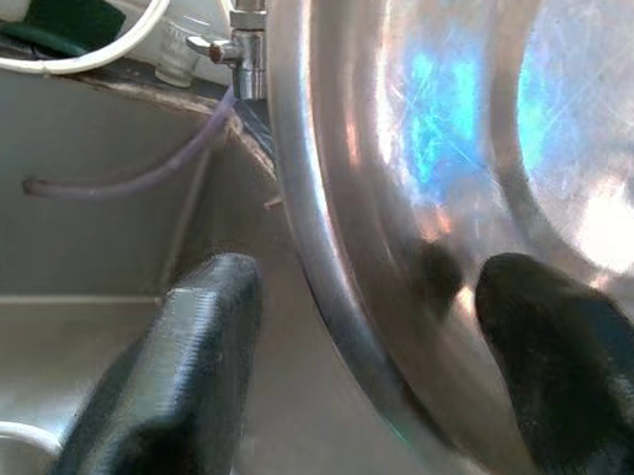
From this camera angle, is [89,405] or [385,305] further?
[385,305]

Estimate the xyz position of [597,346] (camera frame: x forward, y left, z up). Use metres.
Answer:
(0.064, -0.037, -0.015)

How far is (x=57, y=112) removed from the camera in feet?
1.315

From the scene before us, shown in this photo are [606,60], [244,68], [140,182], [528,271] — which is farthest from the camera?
[140,182]

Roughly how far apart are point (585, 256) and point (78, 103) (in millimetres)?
404

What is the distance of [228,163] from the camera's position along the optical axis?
0.439 metres

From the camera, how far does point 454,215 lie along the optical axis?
0.110 meters

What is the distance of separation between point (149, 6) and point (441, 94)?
15.02 inches

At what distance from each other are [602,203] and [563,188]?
0.010 m

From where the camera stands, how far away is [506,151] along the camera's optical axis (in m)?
0.114

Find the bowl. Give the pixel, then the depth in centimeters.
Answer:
(529,128), 11.2 centimeters

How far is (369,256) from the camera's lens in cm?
9.7

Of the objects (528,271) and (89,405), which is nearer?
(89,405)

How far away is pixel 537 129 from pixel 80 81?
378 millimetres

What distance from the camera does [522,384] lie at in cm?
8.0

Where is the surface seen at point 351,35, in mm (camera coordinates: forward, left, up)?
(94, -7, 39)

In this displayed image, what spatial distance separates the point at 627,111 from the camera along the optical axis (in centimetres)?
11.0

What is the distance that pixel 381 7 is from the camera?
9.8 centimetres
